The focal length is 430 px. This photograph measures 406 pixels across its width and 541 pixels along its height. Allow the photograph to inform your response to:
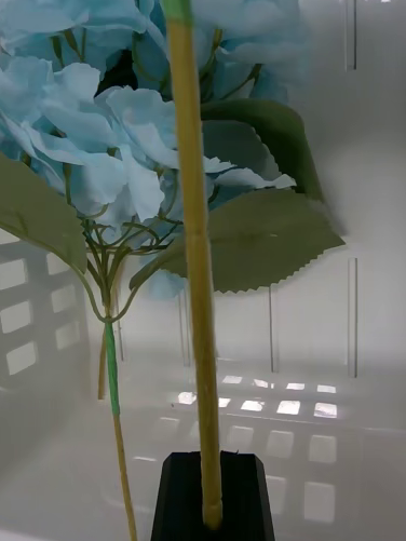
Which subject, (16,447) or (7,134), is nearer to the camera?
(7,134)

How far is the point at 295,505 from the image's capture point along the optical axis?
0.692 feet

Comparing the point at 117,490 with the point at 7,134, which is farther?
the point at 117,490

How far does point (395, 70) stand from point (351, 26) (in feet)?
0.11

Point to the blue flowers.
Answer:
[186,232]

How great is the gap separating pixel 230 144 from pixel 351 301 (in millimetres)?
116

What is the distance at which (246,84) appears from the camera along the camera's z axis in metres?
0.21

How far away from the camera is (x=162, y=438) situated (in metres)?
0.27

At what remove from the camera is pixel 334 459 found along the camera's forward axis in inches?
9.32

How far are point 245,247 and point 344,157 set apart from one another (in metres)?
0.08

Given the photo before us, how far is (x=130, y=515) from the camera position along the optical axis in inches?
8.34

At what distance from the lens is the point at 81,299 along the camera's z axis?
0.977 feet

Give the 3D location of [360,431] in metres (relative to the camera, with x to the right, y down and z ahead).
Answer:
(0.094, 0.096, 0.253)

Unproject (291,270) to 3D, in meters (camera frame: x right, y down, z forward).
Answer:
(0.051, 0.000, 0.244)

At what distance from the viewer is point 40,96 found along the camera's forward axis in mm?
160

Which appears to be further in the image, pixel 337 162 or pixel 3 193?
pixel 337 162

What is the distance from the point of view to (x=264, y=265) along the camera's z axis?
24.0cm

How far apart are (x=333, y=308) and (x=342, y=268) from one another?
0.03m
